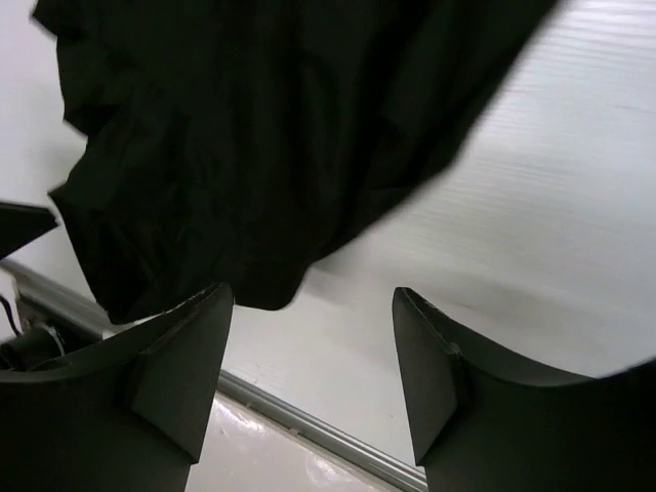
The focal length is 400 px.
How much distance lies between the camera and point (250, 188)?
26.9 centimetres

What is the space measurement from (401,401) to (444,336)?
0.238 metres

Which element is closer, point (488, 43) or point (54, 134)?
point (488, 43)

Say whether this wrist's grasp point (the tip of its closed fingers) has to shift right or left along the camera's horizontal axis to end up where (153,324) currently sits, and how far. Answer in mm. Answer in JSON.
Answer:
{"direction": "left", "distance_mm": 39}

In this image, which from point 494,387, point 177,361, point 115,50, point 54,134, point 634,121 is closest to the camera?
point 494,387

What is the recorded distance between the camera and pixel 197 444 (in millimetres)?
114

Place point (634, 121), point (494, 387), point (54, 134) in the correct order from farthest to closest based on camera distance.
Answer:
point (54, 134)
point (634, 121)
point (494, 387)

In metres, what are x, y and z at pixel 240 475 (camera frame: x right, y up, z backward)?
(-0.097, -0.246, -0.440)

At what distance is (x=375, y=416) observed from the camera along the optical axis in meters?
0.329

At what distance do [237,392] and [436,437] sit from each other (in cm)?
34.9

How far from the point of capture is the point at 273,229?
10.82 inches

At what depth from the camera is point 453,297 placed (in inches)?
10.46

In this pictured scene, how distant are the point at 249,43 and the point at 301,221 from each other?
0.115 meters

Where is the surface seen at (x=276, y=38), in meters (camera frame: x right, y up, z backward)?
(-0.032, 0.129, -0.241)

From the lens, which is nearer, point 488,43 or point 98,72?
point 488,43

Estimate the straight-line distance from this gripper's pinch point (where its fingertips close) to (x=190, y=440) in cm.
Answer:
6.2

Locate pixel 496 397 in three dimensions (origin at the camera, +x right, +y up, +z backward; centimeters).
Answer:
(2.6, -2.2, -6.1)

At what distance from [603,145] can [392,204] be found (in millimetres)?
117

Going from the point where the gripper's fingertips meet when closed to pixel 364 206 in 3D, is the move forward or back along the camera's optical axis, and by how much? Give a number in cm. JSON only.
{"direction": "forward", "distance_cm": 11.3}

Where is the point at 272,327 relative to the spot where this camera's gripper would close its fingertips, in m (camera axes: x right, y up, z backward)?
(-0.043, -0.050, -0.205)

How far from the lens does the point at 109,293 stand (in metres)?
0.336

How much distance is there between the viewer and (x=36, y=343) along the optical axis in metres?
0.537

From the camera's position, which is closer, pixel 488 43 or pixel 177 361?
pixel 177 361

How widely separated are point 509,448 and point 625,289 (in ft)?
0.678

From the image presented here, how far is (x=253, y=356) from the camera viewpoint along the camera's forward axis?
14.84 inches

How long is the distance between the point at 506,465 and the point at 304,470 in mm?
373

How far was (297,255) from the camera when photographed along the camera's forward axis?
28.1cm
